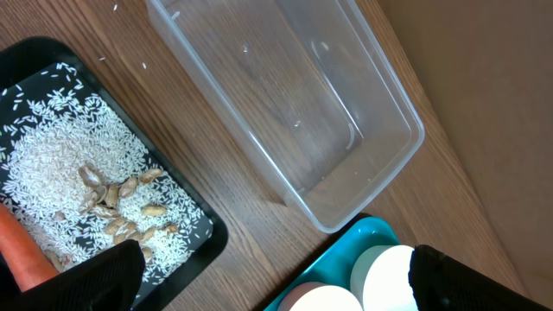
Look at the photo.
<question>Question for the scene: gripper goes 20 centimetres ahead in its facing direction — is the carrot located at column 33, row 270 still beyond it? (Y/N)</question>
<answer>N</answer>
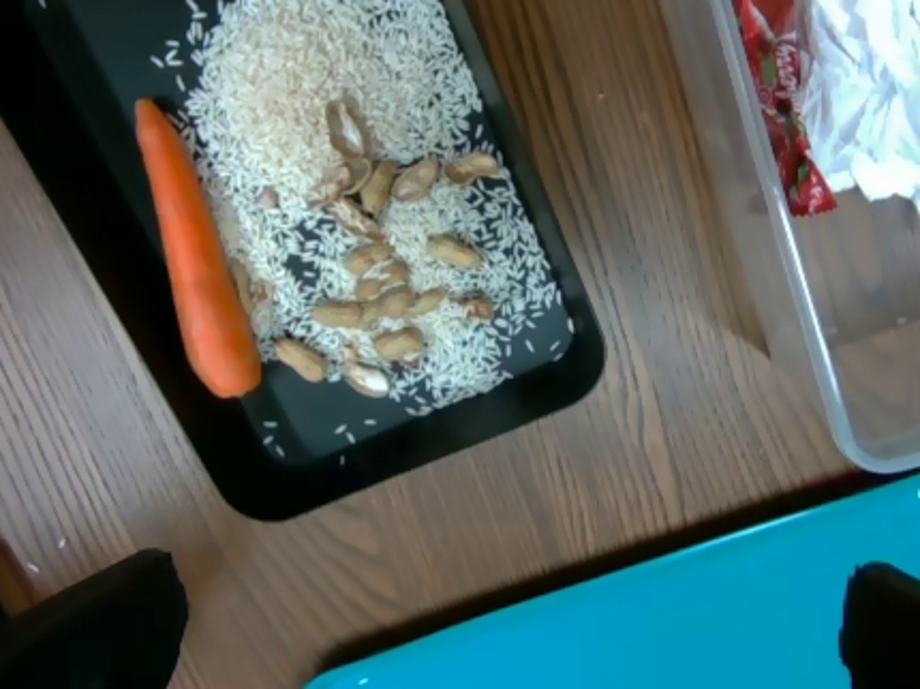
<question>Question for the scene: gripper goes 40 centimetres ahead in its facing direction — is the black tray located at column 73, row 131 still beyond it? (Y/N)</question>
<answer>N</answer>
